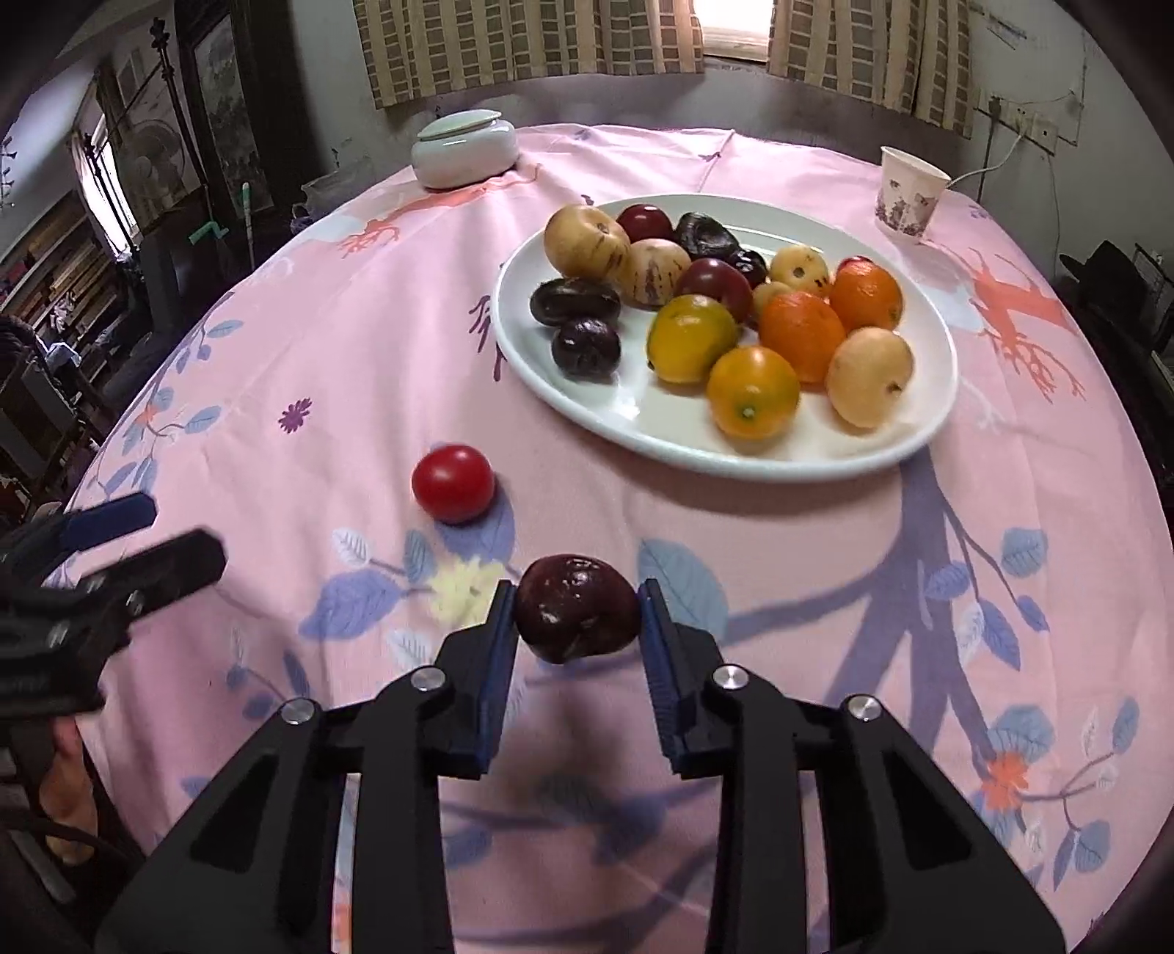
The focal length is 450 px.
A string stretched from the white oval plate seen at <633, 412> to the red tomato seen at <454, 481> would measure 83 millimetres.
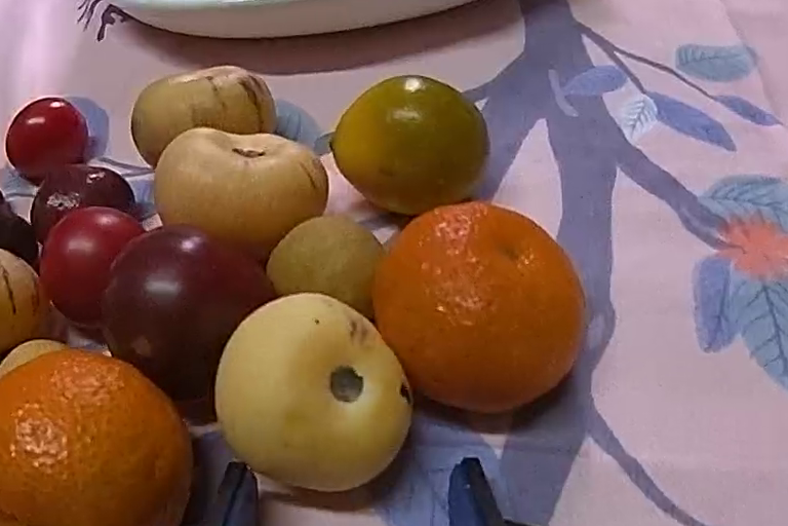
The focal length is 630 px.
A string stretched from the pale yellow fruit seen at <311, 387> to the small red fruit seen at <48, 133> would measure 162 millimetres.
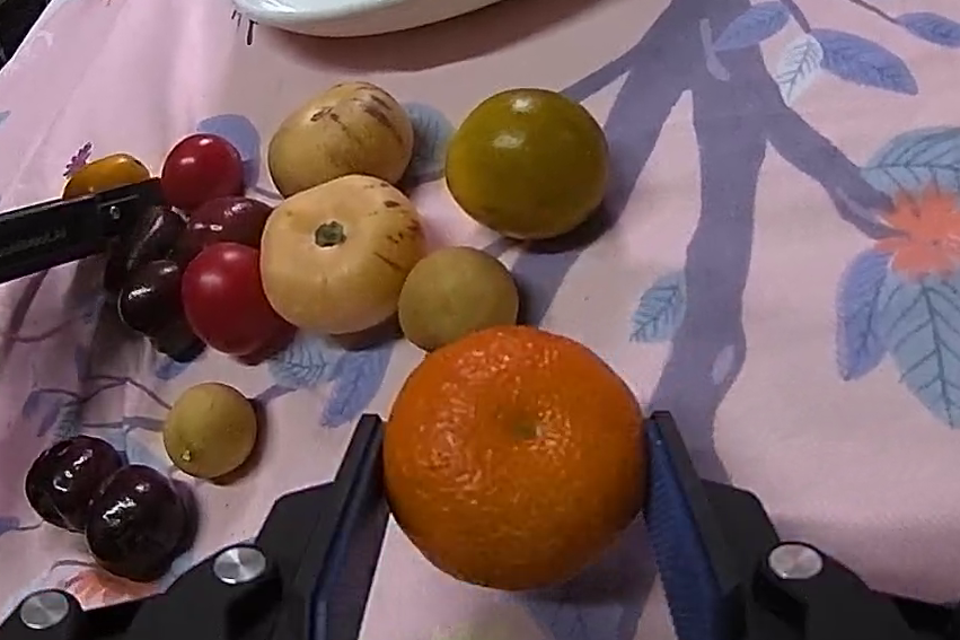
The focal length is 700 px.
A string stretched from the small yellow fruit seen at <457, 290> to the mandarin seen at <513, 434> would measure 56 millimetres.
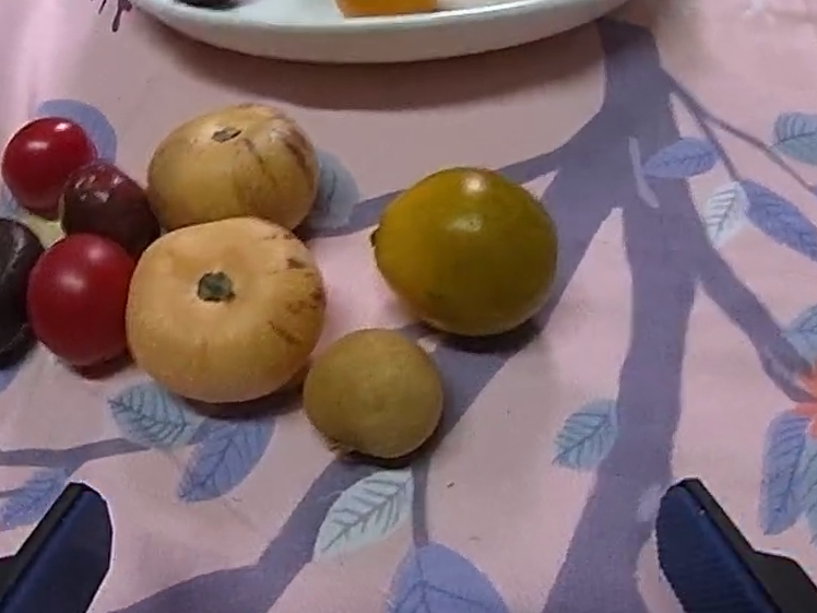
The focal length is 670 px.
A string stretched from the small yellow fruit seen at <375, 392> to the small red fruit seen at <47, 150> would measure 135 millimetres.
